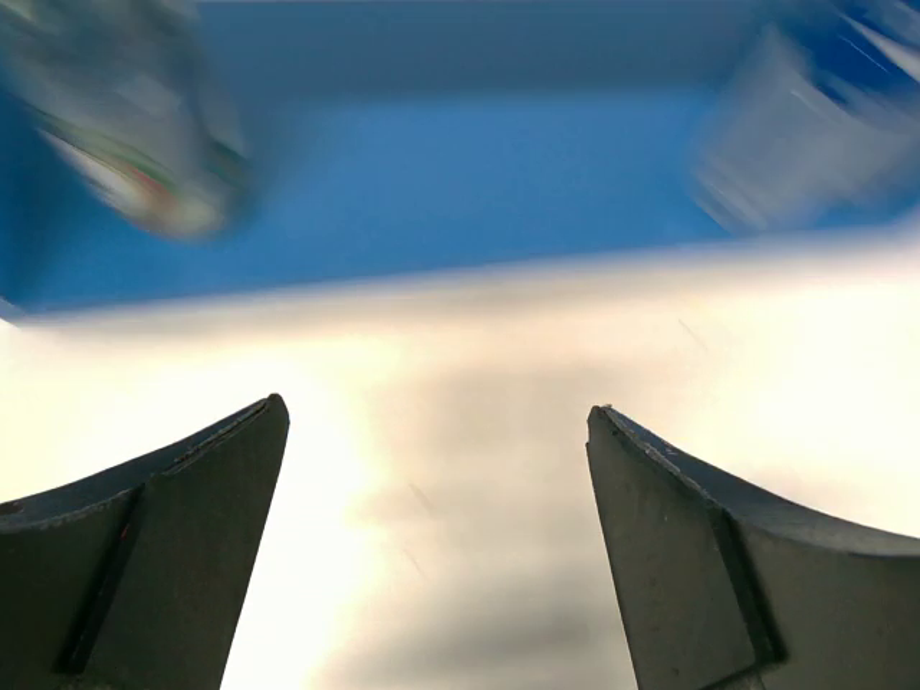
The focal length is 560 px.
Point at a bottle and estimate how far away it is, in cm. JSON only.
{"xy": [109, 75], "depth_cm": 18.9}
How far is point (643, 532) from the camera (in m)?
0.11
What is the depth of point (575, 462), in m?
0.28
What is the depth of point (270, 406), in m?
0.14
